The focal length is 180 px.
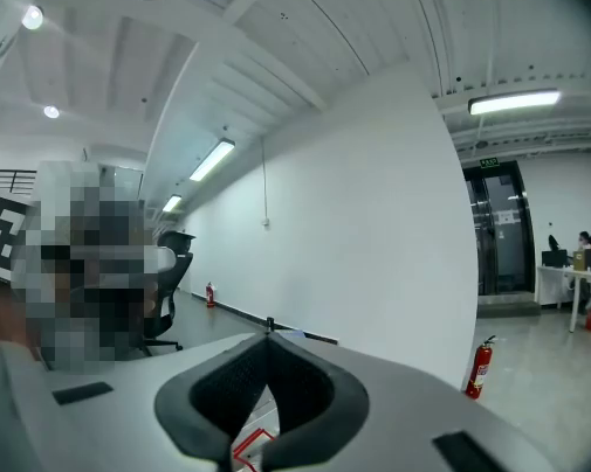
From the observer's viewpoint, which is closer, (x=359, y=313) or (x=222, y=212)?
(x=359, y=313)

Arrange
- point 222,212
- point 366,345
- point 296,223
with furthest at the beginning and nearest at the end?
point 222,212 → point 296,223 → point 366,345

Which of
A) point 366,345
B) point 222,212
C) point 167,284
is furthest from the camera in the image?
point 222,212

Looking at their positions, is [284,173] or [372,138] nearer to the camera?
[372,138]

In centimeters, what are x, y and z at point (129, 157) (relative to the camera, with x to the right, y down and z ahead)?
(-518.8, -265.6, 403.8)

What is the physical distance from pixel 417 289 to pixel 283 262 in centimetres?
125.6

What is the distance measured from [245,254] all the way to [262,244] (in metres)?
0.38

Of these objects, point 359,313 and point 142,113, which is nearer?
point 359,313

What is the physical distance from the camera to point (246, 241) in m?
2.33

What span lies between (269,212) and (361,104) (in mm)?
1449

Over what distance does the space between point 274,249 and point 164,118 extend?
189.0 cm

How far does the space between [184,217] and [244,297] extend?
3.09 m

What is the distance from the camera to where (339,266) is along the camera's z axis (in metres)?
1.48

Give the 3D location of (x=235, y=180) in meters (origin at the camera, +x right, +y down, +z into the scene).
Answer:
(-0.902, -0.867, 2.583)

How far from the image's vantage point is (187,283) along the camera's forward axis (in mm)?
3707

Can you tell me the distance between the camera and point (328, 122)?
161.6 cm

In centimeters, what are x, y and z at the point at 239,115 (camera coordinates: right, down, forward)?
(-62.1, -143.1, 180.9)

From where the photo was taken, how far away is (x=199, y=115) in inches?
65.11

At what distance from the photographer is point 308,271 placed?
1.68m

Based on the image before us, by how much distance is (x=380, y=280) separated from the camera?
126.1 centimetres

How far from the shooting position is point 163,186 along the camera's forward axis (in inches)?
116.91

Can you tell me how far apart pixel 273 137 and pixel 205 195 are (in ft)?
6.35

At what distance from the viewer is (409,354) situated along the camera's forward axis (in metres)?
1.05
